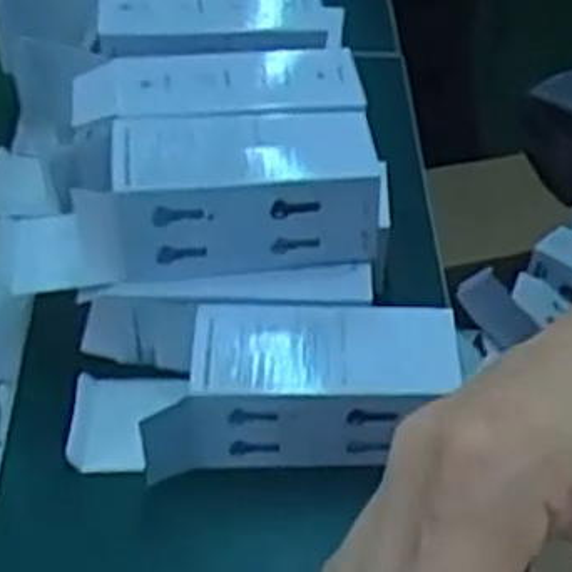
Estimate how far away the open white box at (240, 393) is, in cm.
64.1
